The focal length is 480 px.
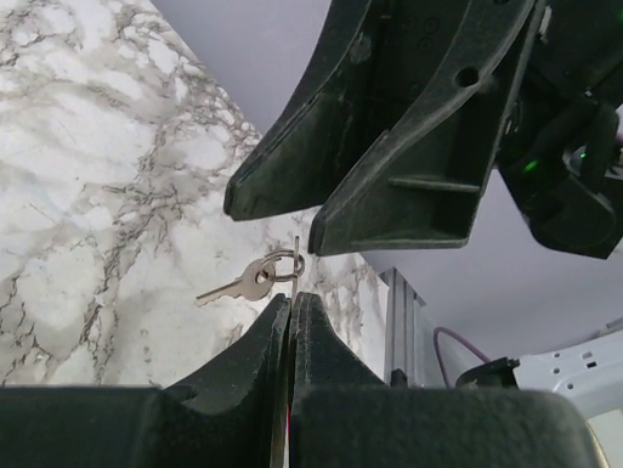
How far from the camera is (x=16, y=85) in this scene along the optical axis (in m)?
0.342

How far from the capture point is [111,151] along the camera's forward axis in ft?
1.269

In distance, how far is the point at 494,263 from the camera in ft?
2.373

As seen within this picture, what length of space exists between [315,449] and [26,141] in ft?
1.180

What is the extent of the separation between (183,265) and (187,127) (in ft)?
0.583

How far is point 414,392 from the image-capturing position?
0.034 meters

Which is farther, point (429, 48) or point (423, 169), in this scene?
point (429, 48)

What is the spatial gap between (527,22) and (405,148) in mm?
70

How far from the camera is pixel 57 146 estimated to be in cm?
34.4

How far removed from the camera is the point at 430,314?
2.605ft

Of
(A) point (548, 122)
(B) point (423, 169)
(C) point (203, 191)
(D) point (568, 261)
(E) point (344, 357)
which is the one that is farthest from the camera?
(D) point (568, 261)

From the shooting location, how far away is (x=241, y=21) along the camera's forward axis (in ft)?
1.981

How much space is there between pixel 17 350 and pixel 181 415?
0.857 ft

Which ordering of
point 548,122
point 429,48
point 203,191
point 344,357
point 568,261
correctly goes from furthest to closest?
point 568,261 > point 203,191 > point 548,122 > point 429,48 > point 344,357

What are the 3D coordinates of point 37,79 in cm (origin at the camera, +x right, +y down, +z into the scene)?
(-20.7, -11.6, 36.0)

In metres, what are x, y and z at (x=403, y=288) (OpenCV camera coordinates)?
(0.147, 0.087, 0.756)

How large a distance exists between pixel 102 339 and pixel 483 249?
0.576 meters

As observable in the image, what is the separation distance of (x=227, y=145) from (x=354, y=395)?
0.537 m

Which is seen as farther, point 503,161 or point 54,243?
point 54,243

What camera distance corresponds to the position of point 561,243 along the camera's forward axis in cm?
28.0

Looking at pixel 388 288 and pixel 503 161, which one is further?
pixel 388 288

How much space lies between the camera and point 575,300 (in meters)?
0.727

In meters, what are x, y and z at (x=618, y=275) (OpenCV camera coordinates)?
(0.454, 0.061, 0.691)
